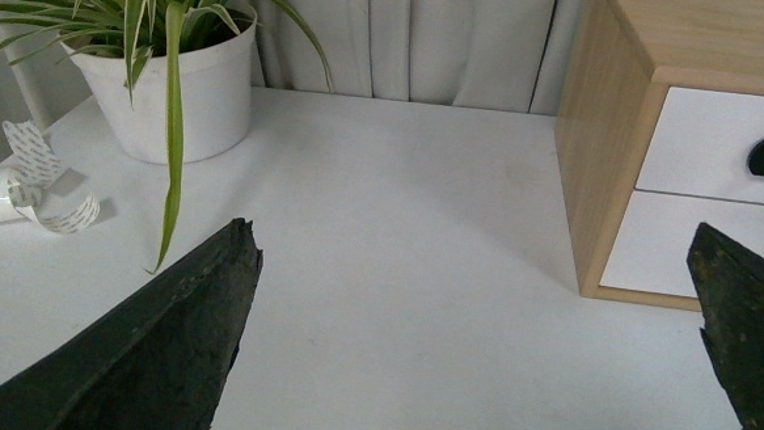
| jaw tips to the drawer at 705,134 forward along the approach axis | 8.3 inches |
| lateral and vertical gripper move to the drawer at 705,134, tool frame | 6.8 inches right, 3.6 inches down |
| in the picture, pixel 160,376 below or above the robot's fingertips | below |
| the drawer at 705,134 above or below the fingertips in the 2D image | above |
